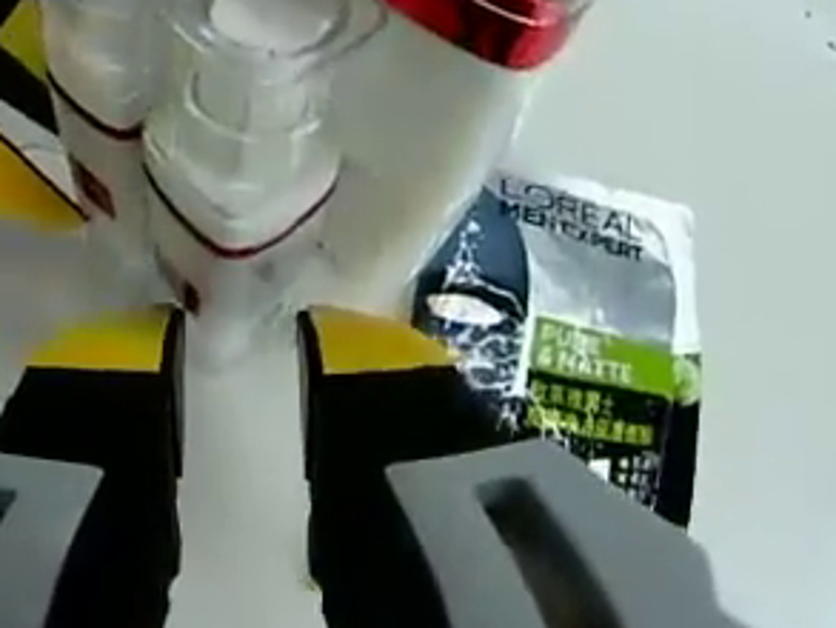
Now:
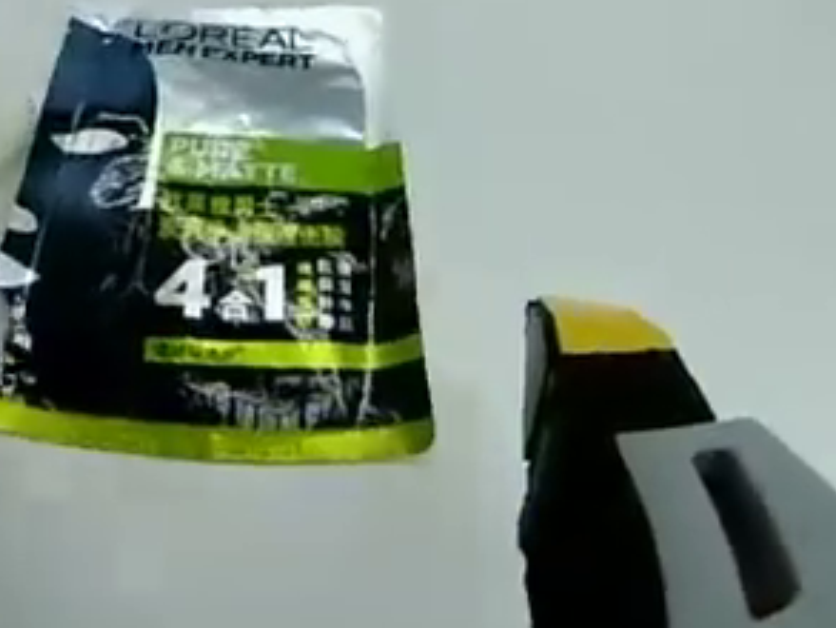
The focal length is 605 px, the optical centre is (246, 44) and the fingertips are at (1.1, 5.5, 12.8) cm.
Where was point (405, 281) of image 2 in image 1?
[686, 482]
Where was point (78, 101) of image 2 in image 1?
[452, 261]
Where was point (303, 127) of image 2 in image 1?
[636, 325]
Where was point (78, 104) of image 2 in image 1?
[452, 264]
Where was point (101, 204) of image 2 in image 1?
[475, 384]
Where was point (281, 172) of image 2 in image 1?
[620, 372]
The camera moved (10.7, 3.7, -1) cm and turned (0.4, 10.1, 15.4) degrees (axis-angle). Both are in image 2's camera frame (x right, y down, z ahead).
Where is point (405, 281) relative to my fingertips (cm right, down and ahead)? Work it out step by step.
Match in image 1: (686, 482)
Lens distortion: too large to triangulate
Estimated depth ~ 15.1 cm
Right of the camera ~ 4.3 cm
Down from the camera ~ 6.4 cm
Offset = (right, down, depth) - fingertips = (4.3, 6.4, 15.1) - (1.1, 5.5, 12.8) = (3.2, 0.9, 2.3) cm
Between the fingers? no
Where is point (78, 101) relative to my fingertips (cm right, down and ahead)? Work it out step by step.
Match in image 1: (452, 261)
Lens distortion: too large to triangulate
Estimated depth ~ 19.7 cm
Right of the camera = (x - centre x) * depth / focal length = (78 - 246) * 19.7 / 605 = -5.5 cm
Down from the camera = (y - centre y) * depth / focal length = (101 - 44) * 19.7 / 605 = 1.9 cm
Offset = (right, down, depth) - fingertips = (-5.5, 1.9, 19.7) - (1.1, 5.5, 12.8) = (-6.6, -3.6, 6.9) cm
Between the fingers? no
